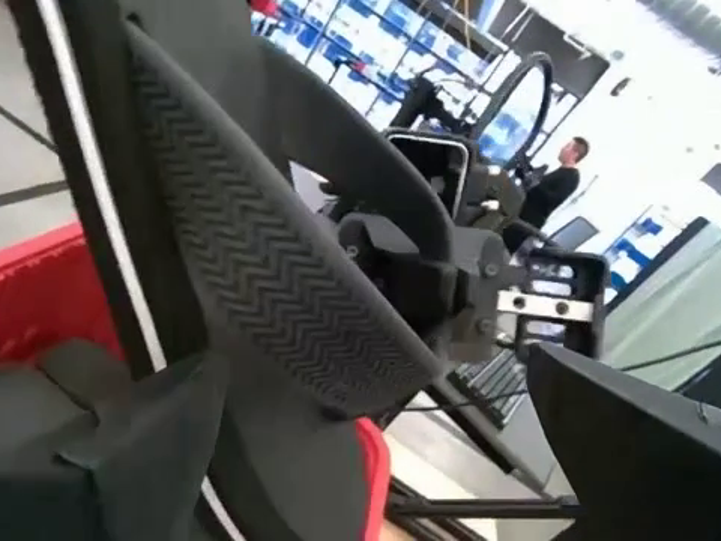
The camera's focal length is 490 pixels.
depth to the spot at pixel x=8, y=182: 2295 mm.
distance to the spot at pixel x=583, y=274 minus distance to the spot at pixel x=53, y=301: -300 mm.
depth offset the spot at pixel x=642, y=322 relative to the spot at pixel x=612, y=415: 4342 mm.
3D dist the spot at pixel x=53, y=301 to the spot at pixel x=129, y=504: 576 mm.
